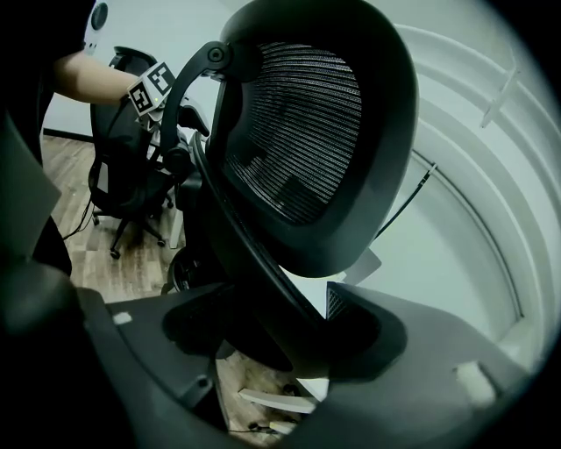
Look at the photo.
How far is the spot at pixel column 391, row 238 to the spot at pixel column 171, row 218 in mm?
Approximately 1860 millimeters.
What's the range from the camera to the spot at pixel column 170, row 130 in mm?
Approximately 134 millimeters.
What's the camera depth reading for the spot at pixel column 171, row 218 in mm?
Approximately 1054 millimeters.
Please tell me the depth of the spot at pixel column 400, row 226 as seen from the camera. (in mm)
Approximately 749 millimeters.
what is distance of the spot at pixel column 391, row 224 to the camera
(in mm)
Approximately 787 millimeters.
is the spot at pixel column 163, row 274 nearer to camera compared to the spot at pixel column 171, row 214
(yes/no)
Yes.
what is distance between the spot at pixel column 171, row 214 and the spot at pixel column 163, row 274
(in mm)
Approximately 615 millimeters.
